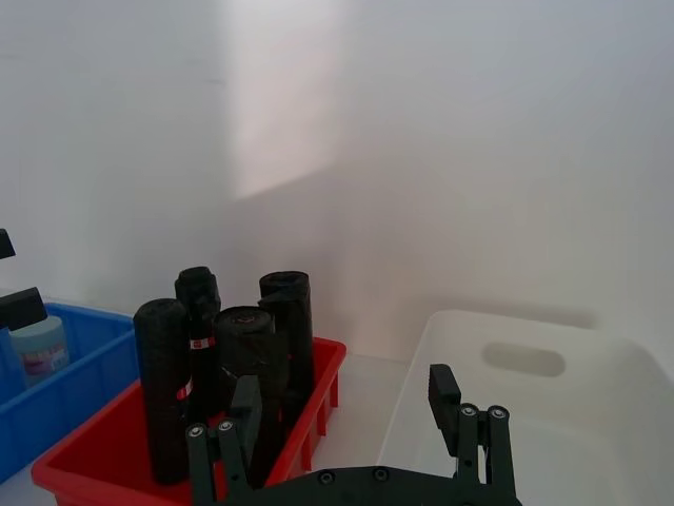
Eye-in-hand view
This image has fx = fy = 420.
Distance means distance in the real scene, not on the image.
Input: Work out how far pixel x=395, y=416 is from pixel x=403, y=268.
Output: 24.3 cm
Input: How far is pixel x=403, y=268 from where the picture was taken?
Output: 51.2 cm
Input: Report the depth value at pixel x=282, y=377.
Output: 32.3 cm
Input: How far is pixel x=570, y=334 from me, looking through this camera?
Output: 40.3 cm
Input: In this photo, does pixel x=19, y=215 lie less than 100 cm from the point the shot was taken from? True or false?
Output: true
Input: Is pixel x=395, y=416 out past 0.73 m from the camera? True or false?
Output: false
